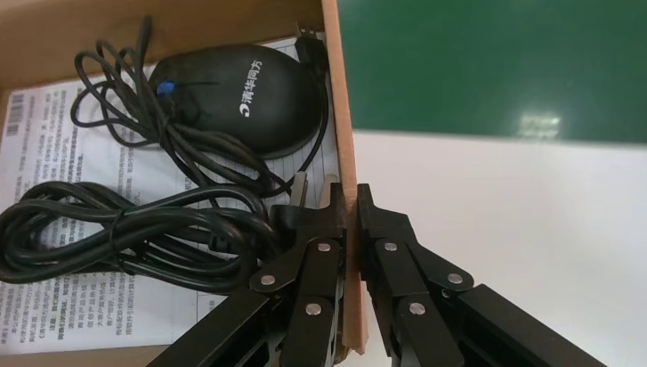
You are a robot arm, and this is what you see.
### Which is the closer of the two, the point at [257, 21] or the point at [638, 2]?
point at [257, 21]

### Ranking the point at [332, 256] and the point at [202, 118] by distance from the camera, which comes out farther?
point at [202, 118]

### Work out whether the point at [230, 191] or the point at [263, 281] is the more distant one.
point at [230, 191]

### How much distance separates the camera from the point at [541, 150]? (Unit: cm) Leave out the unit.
32.0

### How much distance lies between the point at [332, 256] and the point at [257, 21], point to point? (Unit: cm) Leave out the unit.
16.0

